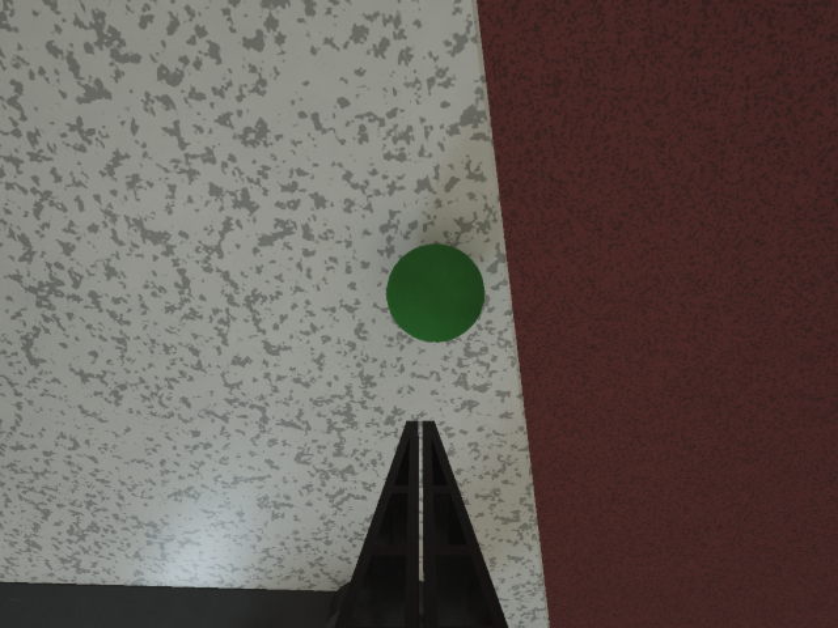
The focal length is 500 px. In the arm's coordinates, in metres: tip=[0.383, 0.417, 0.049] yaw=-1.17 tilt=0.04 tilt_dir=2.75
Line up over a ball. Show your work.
Ball: at (435, 293)
Spot straight below the gripper: (425, 310)
Gap right in the image ~ 0.004 m
Gap up in the image ~ 0.007 m
Image right, in the arm's axes = (cos(yaw), sin(yaw)) = (cos(-1.17), sin(-1.17)) = (0.390, -0.921)
Image up, in the arm's axes = (-sin(yaw), cos(yaw)) = (0.921, 0.390)
Move = gap right * image right + gap up * image up = 0.004 * (0.390, -0.921) + 0.007 * (0.921, 0.390) = (0.008, -0.001) m
Target = tip + move = (0.383, 0.417) + (0.008, -0.001) = (0.391, 0.416) m
Distance to move = sqrt(0.008**2 + (-0.001)**2) = 0.008 m
Lined up already (within 0.02 m)? 0.008 < 0.02, so yes
